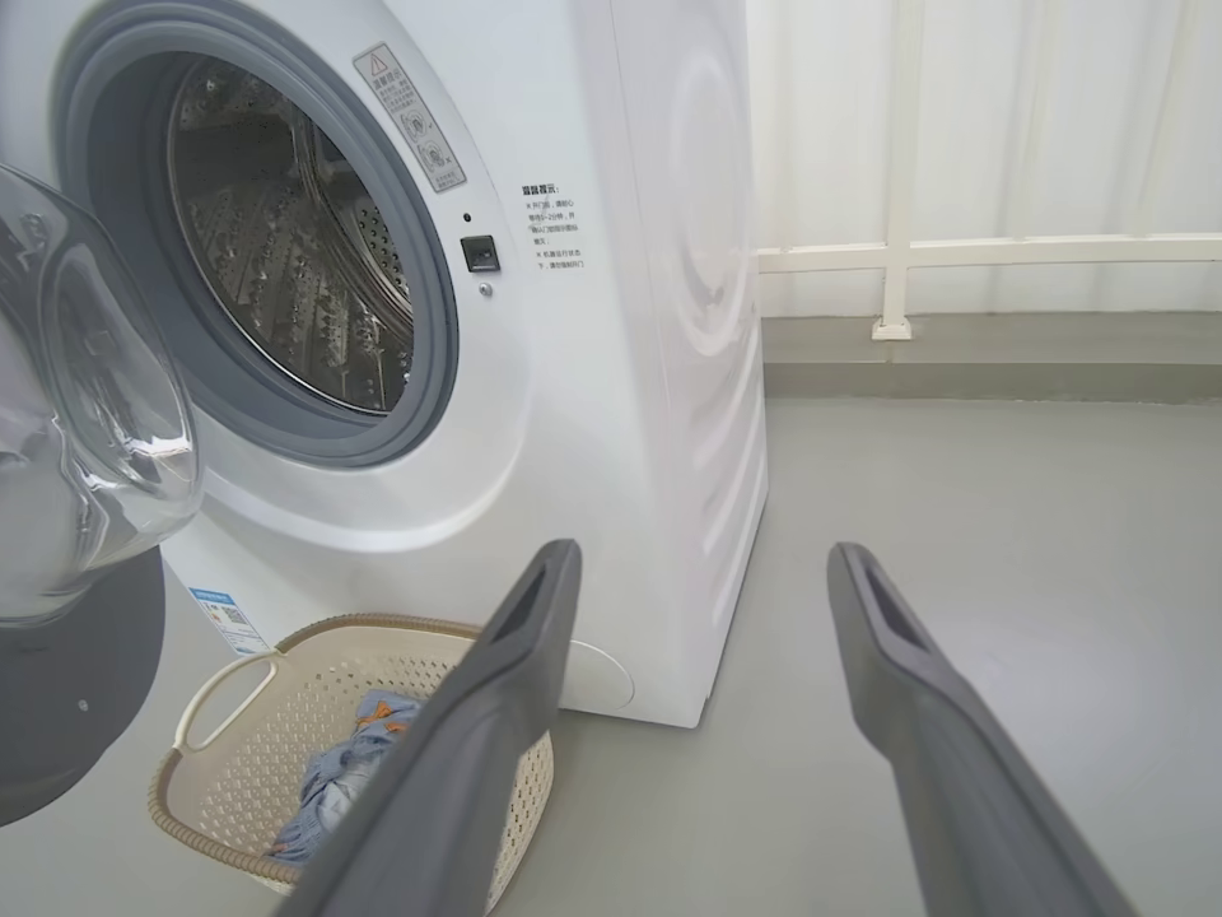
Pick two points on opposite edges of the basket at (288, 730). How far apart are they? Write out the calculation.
Actual size ≈ 23.7 cm
Edges: (199, 852), (373, 615)
Size in the image = √((373 - 199)² + (852 - 615)²) = 294 px
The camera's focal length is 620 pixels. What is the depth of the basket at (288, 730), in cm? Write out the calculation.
Distance = focal length × actual size / size in the image = 620 × 23.7 / 294 = 50.0 cm
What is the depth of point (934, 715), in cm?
7.2
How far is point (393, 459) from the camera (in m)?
0.526
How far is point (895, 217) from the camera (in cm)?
112.0
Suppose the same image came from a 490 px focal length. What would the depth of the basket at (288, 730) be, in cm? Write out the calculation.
Distance = focal length × actual size / size in the image = 490 × 23.7 / 294 = 39.5 cm
